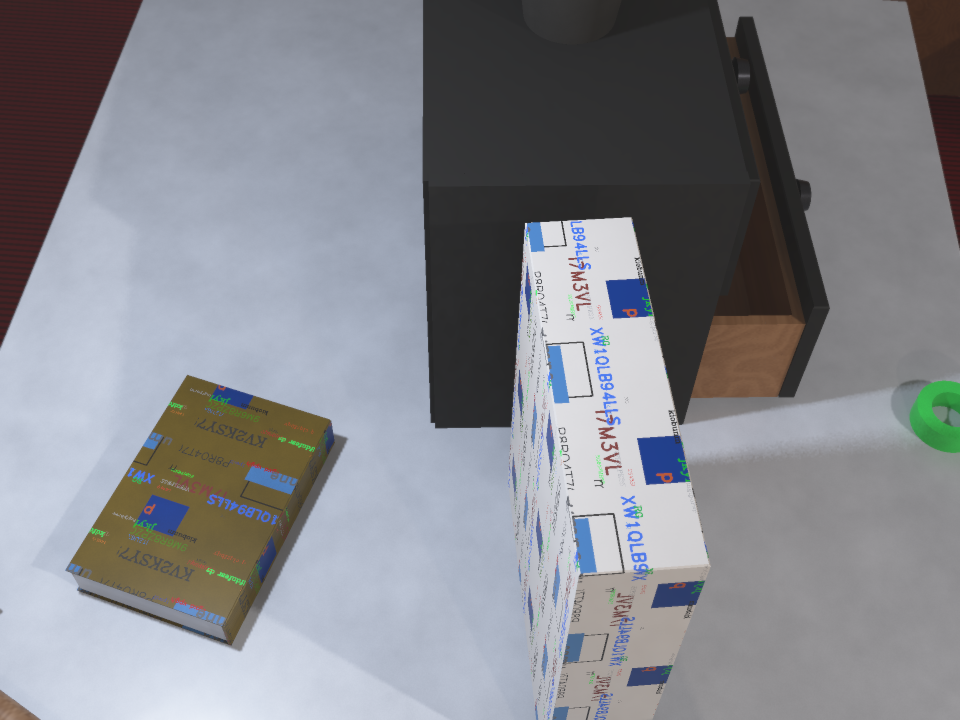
the depth at the book at (204,509)? Round it.

Approx. 82 cm.

the depth at the box at (598,479)? Round it.

Approx. 55 cm.

the depth at the surface at (831,147)? Round it.

Approx. 109 cm.

the depth at the surface at (566,697)? Round it.

Approx. 64 cm.

the depth at the surface at (552,122)? Round it.

Approx. 72 cm.

the depth at the surface at (654,683)? Round it.

Approx. 64 cm.

Estimate the distance between the camera and the surface at (77,680). Round it.

Approx. 77 cm.

Please determine how far apart the box at (598,479) and the surface at (831,147) are. Round it.

Approx. 65 cm.

